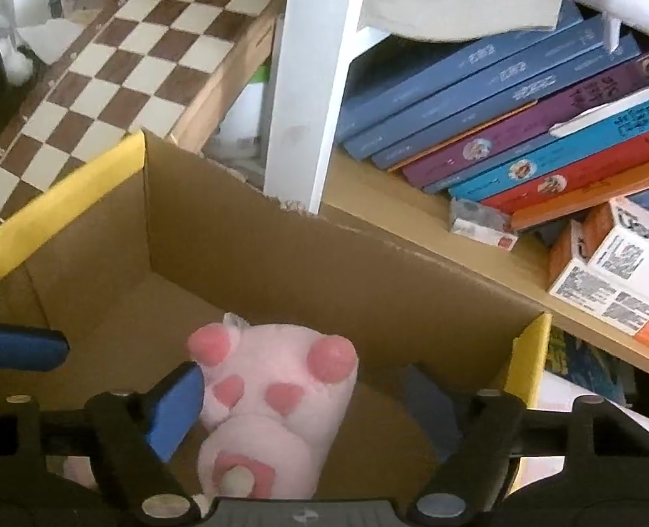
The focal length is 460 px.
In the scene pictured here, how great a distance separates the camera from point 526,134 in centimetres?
31.9

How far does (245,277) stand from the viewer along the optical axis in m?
0.277

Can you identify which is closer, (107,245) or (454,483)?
(454,483)

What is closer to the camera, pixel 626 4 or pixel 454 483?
pixel 454 483

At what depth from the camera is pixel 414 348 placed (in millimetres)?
248

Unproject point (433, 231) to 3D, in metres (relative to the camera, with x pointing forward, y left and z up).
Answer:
(0.354, -0.084, 0.024)

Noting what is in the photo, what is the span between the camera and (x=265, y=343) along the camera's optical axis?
222 mm

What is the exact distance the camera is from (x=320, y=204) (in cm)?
35.9

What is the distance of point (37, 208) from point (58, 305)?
6.9 centimetres

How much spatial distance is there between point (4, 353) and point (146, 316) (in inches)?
6.45

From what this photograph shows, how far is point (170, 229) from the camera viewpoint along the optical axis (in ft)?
0.924

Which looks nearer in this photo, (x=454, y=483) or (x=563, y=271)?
(x=454, y=483)

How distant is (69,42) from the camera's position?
398 millimetres

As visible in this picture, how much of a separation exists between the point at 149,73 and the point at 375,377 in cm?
25.8

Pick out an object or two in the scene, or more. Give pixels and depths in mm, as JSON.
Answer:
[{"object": "pink plush toy", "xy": [277, 405], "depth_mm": 200}]

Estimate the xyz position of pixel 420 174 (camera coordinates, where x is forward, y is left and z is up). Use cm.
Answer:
(37.5, -8.0, 7.3)

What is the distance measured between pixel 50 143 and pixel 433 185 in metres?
0.300

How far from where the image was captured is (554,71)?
11.22 inches
